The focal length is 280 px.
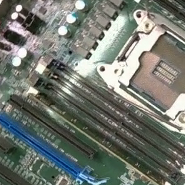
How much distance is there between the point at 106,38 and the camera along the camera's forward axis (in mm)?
254

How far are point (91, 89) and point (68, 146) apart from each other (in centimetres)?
5.5

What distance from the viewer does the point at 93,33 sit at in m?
0.249

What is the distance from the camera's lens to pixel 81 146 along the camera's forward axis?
0.245m

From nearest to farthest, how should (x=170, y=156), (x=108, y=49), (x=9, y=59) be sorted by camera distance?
(x=170, y=156) → (x=108, y=49) → (x=9, y=59)

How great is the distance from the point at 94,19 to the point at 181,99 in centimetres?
10.2

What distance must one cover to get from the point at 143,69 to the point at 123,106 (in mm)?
36

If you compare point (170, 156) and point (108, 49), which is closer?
point (170, 156)

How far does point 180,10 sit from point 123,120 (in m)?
0.105

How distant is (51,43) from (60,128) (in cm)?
7.6

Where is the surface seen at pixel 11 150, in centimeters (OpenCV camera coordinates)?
(-7.3, 5.4, 26.6)

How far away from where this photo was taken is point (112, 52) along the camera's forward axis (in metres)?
0.252

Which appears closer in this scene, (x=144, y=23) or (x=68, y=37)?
(x=144, y=23)

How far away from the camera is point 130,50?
0.808 ft

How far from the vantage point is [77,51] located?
0.253 metres

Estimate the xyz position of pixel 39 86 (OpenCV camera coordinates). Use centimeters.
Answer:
(-4.4, -0.5, 25.1)

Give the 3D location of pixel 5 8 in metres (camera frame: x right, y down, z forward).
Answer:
(-0.074, -0.072, 0.268)

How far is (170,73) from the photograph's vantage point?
9.44 inches

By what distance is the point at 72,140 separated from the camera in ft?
0.812

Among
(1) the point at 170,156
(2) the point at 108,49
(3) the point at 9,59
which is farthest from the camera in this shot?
(3) the point at 9,59

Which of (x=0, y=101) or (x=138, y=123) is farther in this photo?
(x=0, y=101)

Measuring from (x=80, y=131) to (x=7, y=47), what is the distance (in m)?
0.101

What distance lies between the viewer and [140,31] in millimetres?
244
